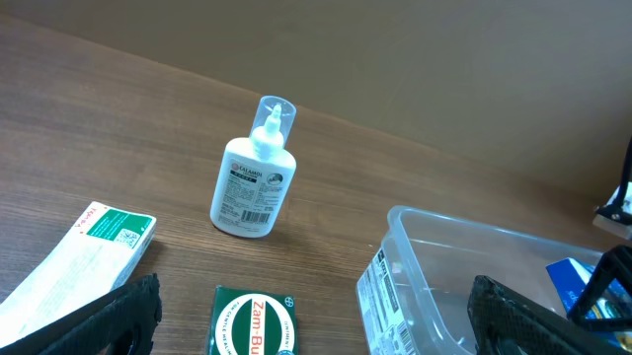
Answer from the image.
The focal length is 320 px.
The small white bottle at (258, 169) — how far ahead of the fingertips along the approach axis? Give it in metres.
Only counting the approach direction, the small white bottle at (258, 169) is forward of the fingertip plane by 0.170 m.

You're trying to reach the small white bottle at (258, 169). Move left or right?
To center on the small white bottle at (258, 169), the arm must translate left.

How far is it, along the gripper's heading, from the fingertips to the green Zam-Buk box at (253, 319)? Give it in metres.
To be level with the green Zam-Buk box at (253, 319), the gripper must still advance 0.087 m.

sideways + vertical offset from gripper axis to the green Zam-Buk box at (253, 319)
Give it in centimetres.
The sideways and vertical offset from the gripper's axis to the green Zam-Buk box at (253, 319) is 4.4 cm left and 11.6 cm down.

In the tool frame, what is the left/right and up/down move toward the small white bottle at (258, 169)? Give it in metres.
To line the gripper up with the small white bottle at (258, 169) in its own frame, it should move 0.048 m left and 0.038 m down.

